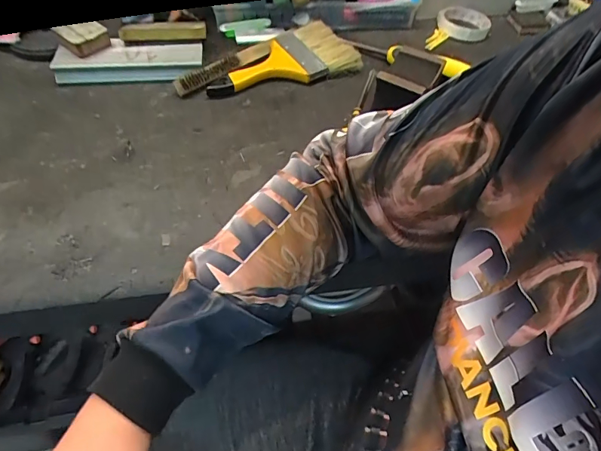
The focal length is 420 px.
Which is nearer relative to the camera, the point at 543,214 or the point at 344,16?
the point at 543,214

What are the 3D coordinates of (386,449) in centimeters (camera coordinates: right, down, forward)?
(7.0, 18.3, 34.2)

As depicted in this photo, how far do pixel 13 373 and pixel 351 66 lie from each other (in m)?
0.718

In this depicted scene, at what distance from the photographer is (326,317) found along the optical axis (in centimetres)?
69.9

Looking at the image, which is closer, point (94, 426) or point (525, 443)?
point (525, 443)

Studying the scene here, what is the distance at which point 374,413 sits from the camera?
385mm

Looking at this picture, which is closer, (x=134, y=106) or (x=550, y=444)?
(x=550, y=444)

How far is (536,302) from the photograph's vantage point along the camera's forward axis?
0.248 metres

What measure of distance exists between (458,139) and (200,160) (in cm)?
30.4

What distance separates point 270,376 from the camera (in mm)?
495

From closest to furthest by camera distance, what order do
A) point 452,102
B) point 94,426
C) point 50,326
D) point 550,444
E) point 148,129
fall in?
point 550,444 → point 94,426 → point 452,102 → point 50,326 → point 148,129

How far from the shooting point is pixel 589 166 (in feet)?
0.731

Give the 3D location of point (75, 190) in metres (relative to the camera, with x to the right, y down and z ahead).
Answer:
(-0.249, -0.039, 0.465)

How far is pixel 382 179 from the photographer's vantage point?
334mm

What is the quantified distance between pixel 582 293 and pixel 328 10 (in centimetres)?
65.5

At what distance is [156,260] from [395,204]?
0.238 metres

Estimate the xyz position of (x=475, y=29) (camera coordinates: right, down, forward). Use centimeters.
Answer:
(31.0, -34.7, 74.4)

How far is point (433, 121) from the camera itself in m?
0.306

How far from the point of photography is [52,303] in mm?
383

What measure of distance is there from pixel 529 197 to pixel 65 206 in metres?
0.436

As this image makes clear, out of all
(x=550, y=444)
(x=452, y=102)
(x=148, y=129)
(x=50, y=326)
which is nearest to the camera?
(x=550, y=444)

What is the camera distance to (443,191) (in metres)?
0.300

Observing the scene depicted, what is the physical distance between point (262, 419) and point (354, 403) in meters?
0.106
